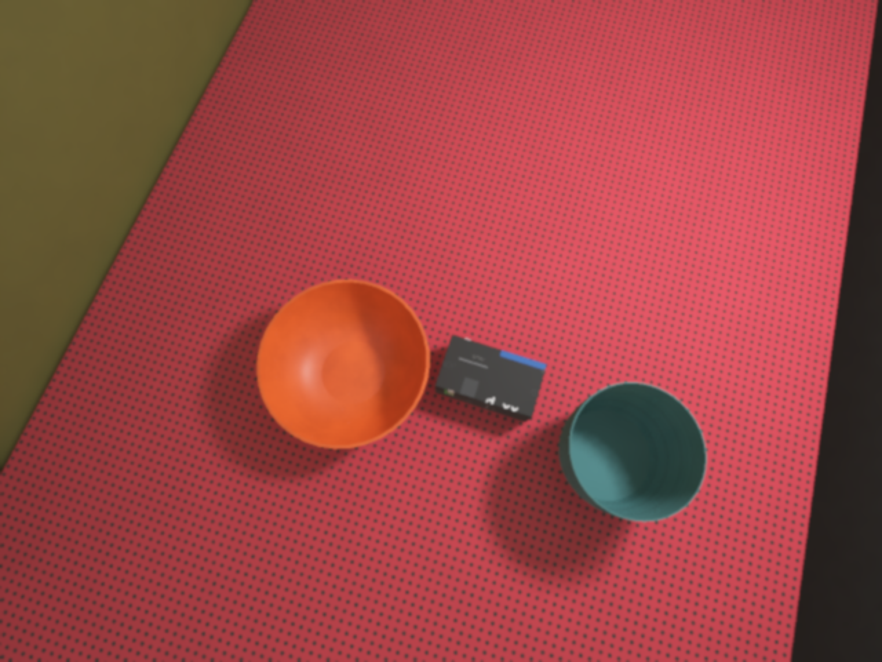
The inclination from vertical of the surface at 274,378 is 25°.
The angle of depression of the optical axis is 74°.
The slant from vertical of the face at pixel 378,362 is 88°.
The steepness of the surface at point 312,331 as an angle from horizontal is 47°.
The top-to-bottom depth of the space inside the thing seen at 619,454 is 4.1 inches.
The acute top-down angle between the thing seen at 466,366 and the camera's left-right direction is 18°.
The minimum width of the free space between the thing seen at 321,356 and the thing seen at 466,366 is 0.5 inches.
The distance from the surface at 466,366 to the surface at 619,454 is 8.0 inches.
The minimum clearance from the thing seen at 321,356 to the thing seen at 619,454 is 6.0 inches.
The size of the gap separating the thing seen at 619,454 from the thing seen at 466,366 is 1.3 inches.
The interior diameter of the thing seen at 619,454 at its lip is 5.0 inches.
